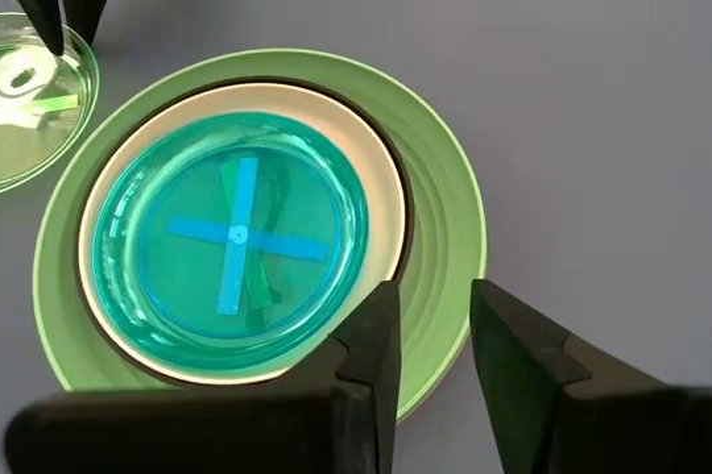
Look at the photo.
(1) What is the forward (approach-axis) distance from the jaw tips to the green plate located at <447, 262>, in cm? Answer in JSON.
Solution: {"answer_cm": 14.5}
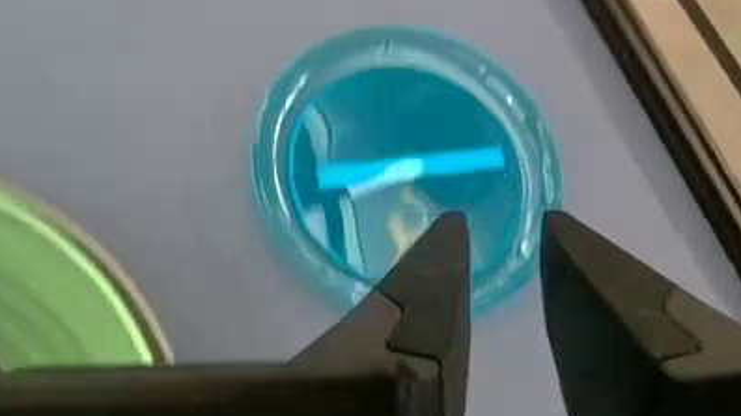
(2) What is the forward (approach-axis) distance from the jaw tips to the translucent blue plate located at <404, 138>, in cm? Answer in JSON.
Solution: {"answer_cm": 21.0}
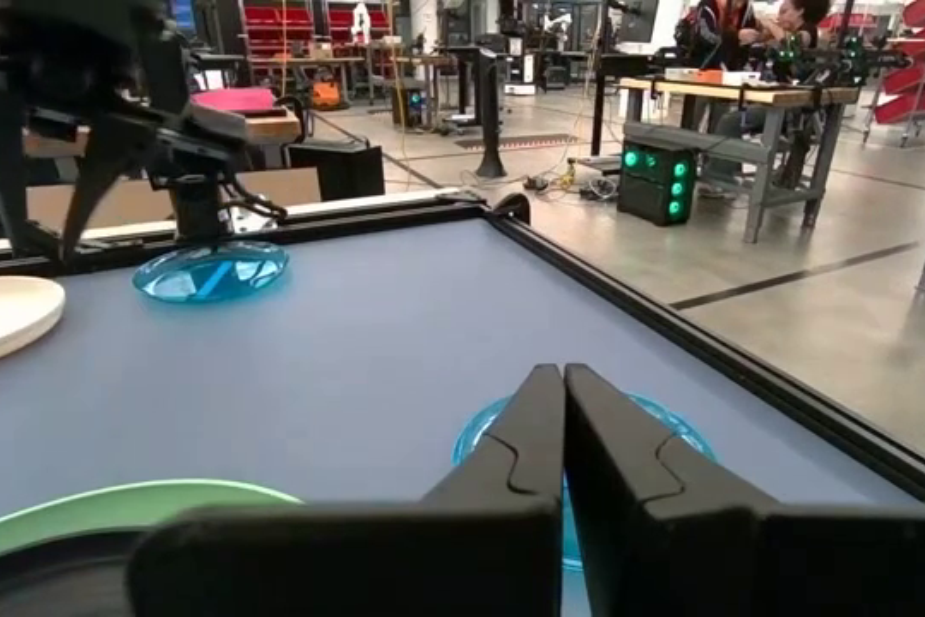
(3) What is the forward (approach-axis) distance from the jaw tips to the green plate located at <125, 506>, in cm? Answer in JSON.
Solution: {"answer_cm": 13.0}
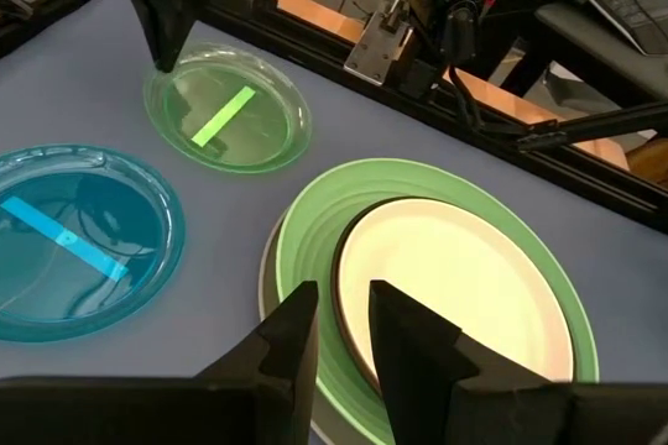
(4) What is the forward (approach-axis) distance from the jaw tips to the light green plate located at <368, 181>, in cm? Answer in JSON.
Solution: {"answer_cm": 24.3}
